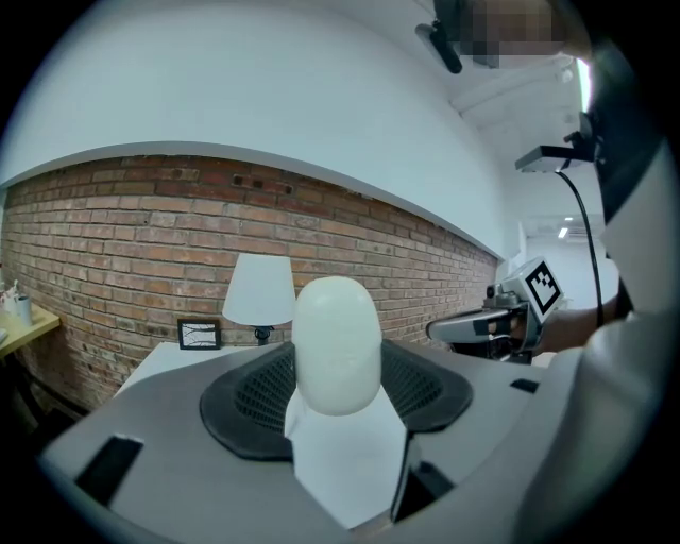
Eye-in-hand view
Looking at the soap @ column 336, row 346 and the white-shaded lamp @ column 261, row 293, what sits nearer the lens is the soap.
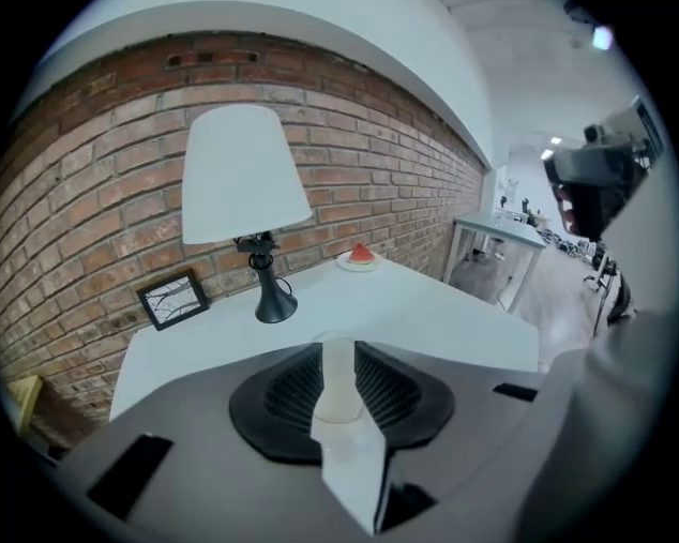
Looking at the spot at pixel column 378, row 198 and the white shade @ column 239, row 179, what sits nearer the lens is the white shade @ column 239, row 179.
